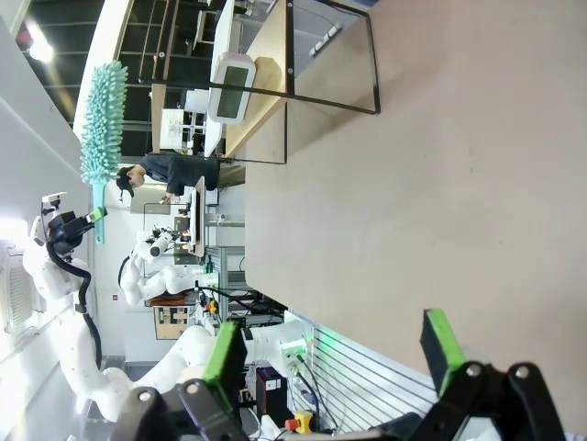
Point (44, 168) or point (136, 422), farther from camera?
point (44, 168)
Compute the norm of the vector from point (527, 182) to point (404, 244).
20.6cm
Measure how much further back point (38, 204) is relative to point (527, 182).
259.5cm
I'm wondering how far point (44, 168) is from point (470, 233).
414.0cm
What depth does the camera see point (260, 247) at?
105.8cm
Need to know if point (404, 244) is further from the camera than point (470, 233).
yes
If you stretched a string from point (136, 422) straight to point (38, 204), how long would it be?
397.0cm
